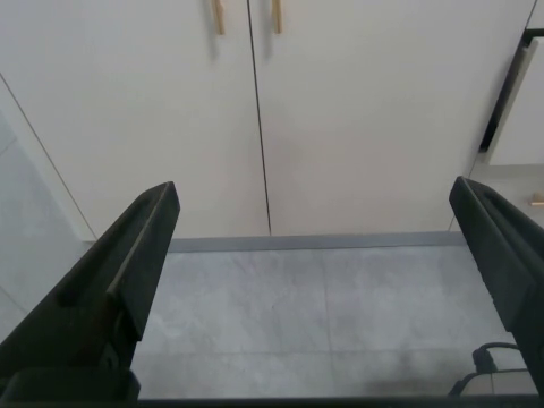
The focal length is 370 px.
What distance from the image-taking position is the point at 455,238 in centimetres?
100.2

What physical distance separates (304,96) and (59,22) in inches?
15.89

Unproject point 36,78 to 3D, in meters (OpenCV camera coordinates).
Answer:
(-0.401, -0.214, 0.650)

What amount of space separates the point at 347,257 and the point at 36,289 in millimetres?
735

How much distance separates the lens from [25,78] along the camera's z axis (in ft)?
2.133

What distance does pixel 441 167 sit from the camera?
77.3 cm

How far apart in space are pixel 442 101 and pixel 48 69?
691 millimetres

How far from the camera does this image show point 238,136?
72.9 centimetres

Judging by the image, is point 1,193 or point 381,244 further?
point 381,244

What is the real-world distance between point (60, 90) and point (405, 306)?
2.849 ft

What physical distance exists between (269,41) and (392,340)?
2.263ft

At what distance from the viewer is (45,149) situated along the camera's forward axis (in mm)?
752

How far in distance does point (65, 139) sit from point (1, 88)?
0.126 m

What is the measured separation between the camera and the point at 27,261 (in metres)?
0.753

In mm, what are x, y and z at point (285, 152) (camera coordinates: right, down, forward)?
(28, -105, 755)

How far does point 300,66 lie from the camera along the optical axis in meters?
0.626

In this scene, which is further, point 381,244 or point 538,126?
point 381,244

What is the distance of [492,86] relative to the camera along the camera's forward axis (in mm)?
642

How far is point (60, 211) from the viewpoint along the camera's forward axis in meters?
0.864

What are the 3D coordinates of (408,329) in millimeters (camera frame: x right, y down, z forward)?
(325, 297, 857)
